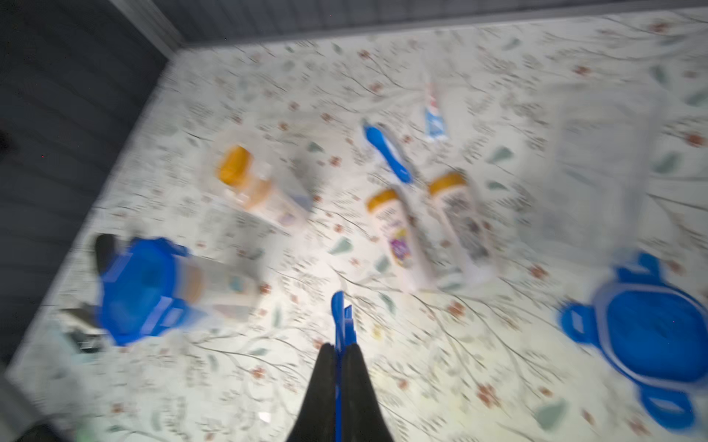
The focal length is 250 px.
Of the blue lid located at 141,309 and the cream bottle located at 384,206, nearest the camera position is the blue lid.
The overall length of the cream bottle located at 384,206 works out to 5 inches.
